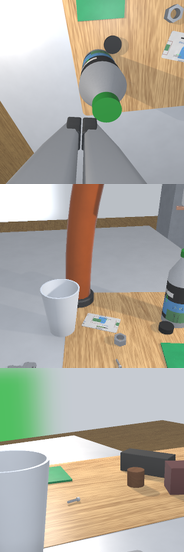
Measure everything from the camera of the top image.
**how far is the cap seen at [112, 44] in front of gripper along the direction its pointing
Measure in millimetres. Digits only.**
209

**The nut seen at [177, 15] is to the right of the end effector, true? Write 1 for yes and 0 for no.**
1

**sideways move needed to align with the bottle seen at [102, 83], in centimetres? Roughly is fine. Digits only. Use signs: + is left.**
-2

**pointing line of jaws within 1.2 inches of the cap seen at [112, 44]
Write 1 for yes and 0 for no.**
0

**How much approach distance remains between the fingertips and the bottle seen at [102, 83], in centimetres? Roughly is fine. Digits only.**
7

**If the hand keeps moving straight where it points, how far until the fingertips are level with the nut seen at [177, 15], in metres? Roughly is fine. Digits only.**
0.21

